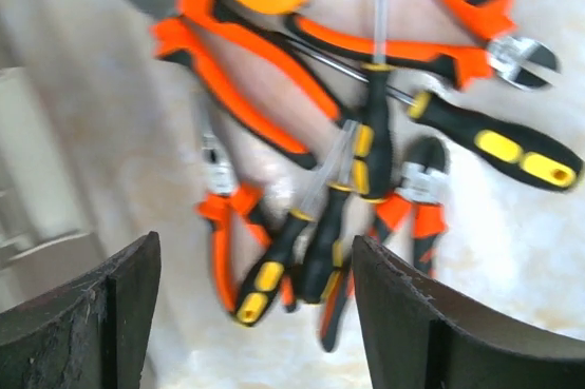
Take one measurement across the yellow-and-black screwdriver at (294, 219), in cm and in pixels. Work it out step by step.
Real span: about 13.6 cm
Edge pixels: (241, 322), (339, 134)
Span in pixels = sqrt((339 - 241)^2 + (322 - 134)^2) = 212 px
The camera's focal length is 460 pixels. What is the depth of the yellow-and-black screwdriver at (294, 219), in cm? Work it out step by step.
Distance = focal length * real span / span in pixels = 460 * 13.6 / 212 = 29.5 cm
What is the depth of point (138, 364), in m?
0.12
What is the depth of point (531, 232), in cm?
29.0
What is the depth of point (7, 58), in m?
0.31
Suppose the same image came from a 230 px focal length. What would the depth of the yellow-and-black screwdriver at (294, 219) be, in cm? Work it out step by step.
Distance = focal length * real span / span in pixels = 230 * 13.6 / 212 = 14.8 cm
